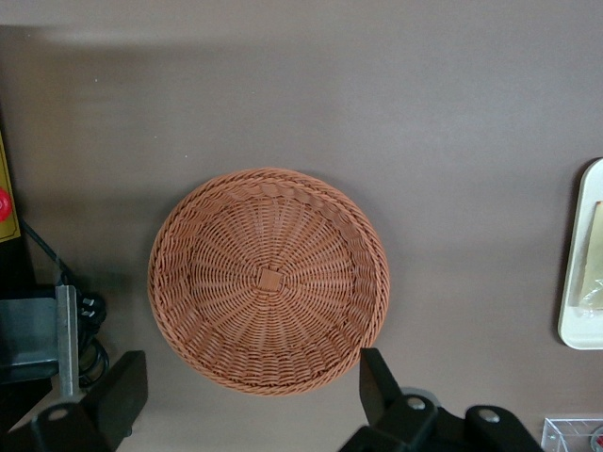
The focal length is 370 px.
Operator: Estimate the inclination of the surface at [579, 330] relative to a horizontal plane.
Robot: 1 degree
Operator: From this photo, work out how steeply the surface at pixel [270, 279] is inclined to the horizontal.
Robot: 5 degrees
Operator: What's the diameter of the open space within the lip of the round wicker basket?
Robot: 27.3 cm
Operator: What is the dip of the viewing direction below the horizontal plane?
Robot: 78 degrees
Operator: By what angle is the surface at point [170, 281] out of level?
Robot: 62 degrees
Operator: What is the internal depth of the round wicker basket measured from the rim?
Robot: 4.4 cm
